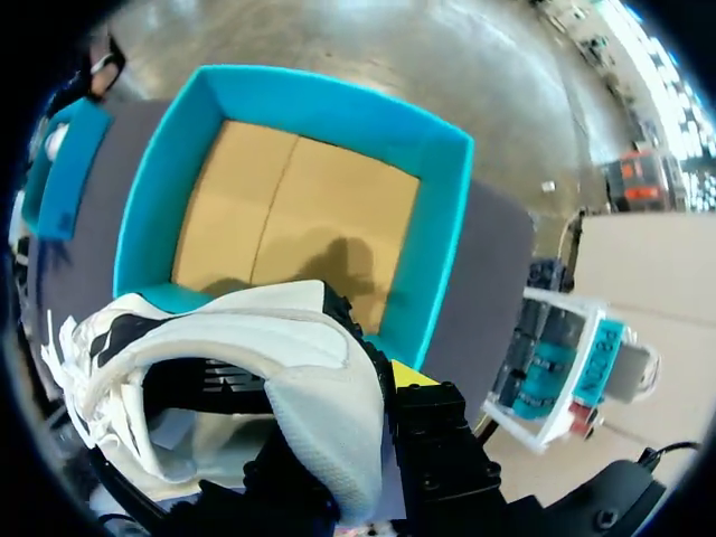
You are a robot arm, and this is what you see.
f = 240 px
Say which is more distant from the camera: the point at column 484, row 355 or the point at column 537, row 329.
The point at column 537, row 329.

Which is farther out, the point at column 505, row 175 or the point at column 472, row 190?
The point at column 505, row 175.

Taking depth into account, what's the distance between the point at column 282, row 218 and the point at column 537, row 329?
136.0 centimeters.

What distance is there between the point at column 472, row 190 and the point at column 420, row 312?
28.3 centimeters.

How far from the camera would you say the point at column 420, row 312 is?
26.1 centimeters.

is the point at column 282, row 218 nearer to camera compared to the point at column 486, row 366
Yes.

